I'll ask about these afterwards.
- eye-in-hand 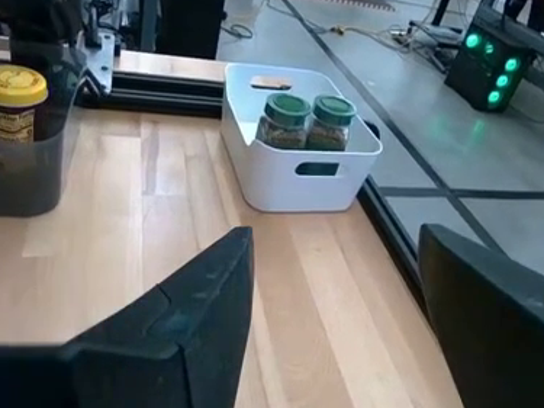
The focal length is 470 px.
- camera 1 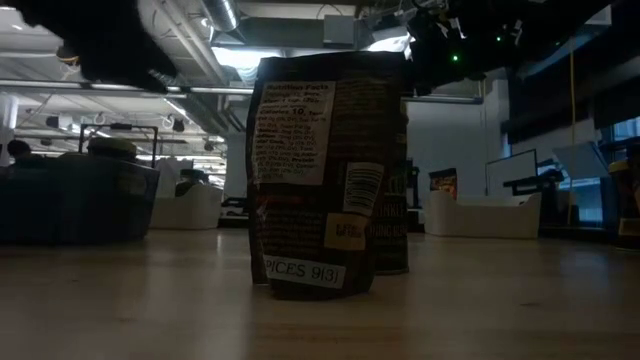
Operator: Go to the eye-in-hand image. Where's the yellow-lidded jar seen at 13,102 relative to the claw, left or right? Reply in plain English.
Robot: Pretty sure it's left.
